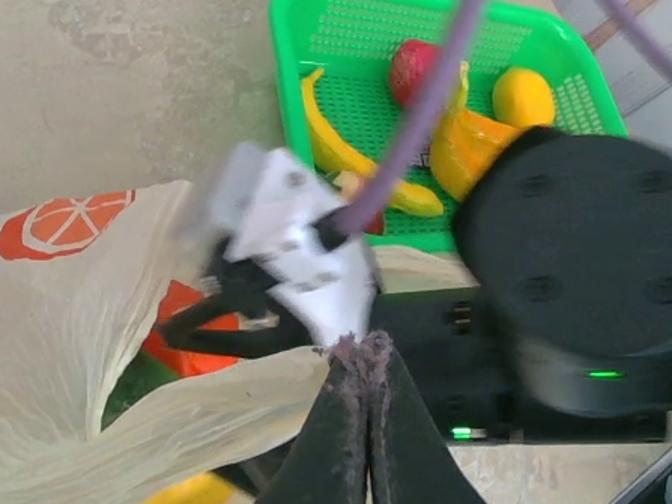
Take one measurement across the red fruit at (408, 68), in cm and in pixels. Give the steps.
Real size ≈ 5.9 cm
Opposite edges: (393, 94), (424, 42)
Size in pixels = √((424 - 393)² + (94 - 42)²) = 61 px
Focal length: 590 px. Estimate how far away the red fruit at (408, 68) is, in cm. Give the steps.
Distance from the camera = focal length · real size / size in pixels = 590 · 5.9 / 61 = 57.1 cm
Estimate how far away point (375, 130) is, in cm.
58.4
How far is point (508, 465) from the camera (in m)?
0.491
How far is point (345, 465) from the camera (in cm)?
6.0
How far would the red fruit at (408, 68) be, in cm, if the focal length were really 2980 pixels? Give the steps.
Distance from the camera = focal length · real size / size in pixels = 2980 · 5.9 / 61 = 288.2 cm
